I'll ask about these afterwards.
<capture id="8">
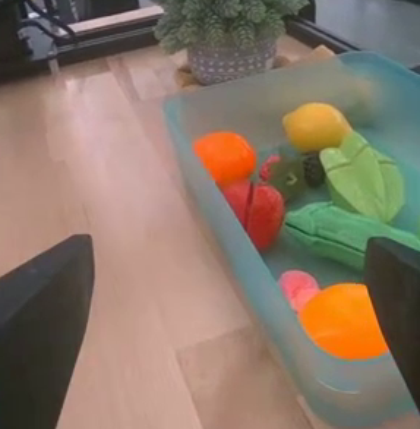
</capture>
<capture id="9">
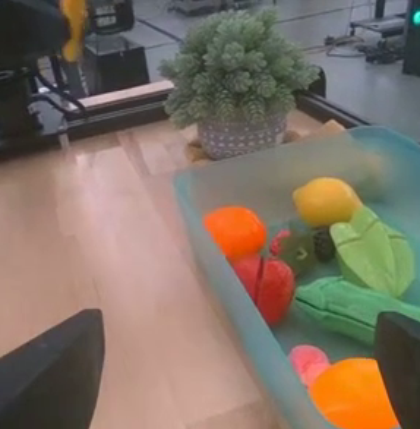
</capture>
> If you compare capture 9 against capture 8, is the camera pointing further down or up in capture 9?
up
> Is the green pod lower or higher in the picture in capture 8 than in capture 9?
higher
